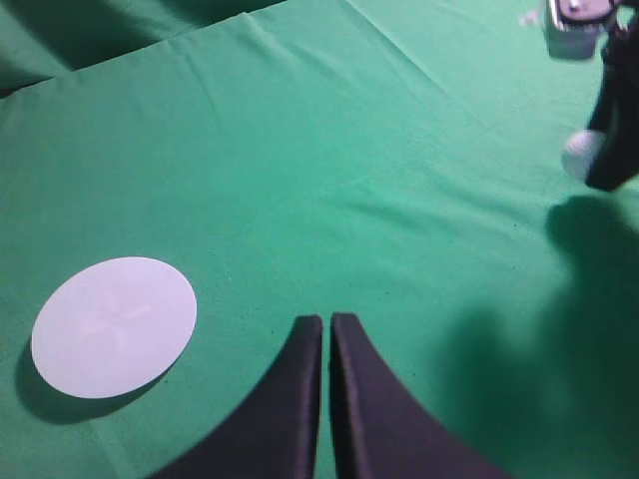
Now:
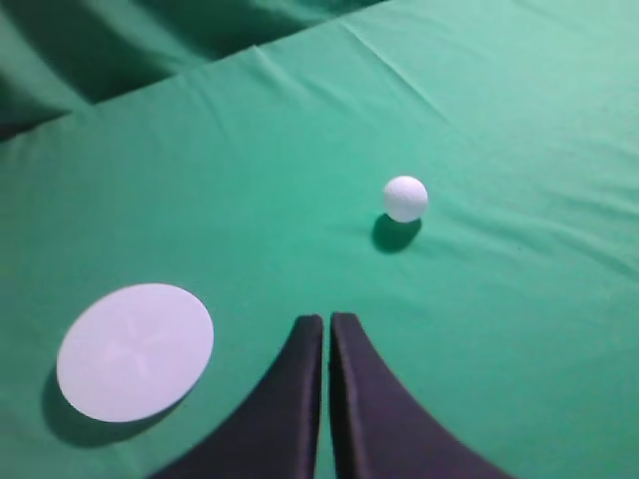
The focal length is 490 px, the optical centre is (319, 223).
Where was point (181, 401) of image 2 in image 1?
[161, 377]
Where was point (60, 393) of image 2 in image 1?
[34, 369]
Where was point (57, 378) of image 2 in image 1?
[31, 353]
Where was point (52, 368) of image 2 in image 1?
[26, 343]
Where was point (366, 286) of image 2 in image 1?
[357, 262]
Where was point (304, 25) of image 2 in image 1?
out of view
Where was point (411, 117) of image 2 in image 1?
[407, 88]
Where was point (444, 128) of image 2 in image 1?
[440, 100]
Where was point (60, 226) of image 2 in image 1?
[37, 195]
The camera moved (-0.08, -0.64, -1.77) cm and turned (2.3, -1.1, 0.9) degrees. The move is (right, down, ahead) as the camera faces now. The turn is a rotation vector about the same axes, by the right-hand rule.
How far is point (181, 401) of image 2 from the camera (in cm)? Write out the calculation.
Match in image 1: (161, 377)
Lens distortion: small
With the camera's turn undone = (161, 377) rotated by (-2.3, 1.1, -0.9) degrees = (172, 400)
Shift in x = 172 - 181 = -9 px, too small to triangulate
Depth by eye ≈ 36.3 cm
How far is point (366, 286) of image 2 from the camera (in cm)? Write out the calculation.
Match in image 1: (357, 262)
Lens distortion: small
With the camera's turn undone = (357, 262) rotated by (-2.3, 1.1, -0.9) degrees = (367, 281)
Shift in y = 281 - 286 = -5 px, too small to triangulate
Depth by eye ≈ 40.5 cm
